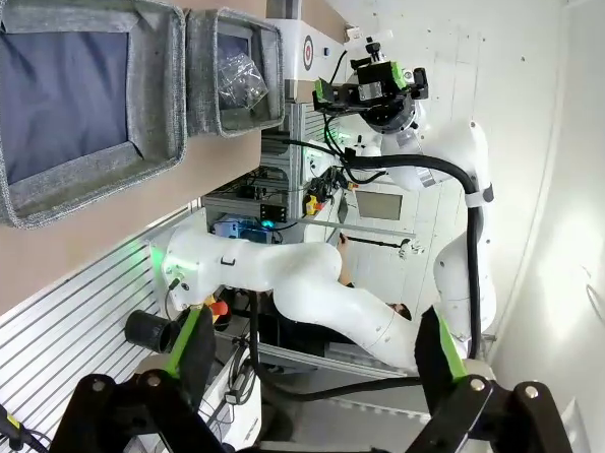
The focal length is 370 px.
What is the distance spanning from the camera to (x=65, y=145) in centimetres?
36.3

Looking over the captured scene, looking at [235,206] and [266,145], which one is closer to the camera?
[266,145]

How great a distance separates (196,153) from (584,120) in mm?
2865

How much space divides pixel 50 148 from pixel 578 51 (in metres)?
3.393

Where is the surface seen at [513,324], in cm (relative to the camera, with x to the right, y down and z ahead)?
(205.8, 95.1, 310.6)

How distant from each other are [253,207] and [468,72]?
2.257 metres

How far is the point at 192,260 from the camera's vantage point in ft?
2.650

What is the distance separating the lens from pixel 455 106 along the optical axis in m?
2.942

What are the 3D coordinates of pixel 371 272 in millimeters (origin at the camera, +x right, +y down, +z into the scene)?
(709, 473, 3729)

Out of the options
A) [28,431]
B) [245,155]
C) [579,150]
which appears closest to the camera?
[28,431]

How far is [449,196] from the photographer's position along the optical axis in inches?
126.50

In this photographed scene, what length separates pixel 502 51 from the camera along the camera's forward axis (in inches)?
103.32

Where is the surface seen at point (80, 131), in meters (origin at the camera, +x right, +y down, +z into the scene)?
(-0.267, -0.115, 0.380)

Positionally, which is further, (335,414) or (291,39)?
(335,414)

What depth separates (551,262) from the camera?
2.546 m

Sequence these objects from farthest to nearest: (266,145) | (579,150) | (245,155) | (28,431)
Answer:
(579,150) > (266,145) > (245,155) > (28,431)

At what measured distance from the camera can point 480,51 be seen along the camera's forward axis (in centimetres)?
269.7

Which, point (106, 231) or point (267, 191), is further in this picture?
point (267, 191)

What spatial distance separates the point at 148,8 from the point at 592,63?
2.978 metres

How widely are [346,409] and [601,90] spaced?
126.37 inches

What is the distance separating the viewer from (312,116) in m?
1.954

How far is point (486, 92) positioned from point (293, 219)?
217.7 cm

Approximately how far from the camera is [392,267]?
3.631 metres
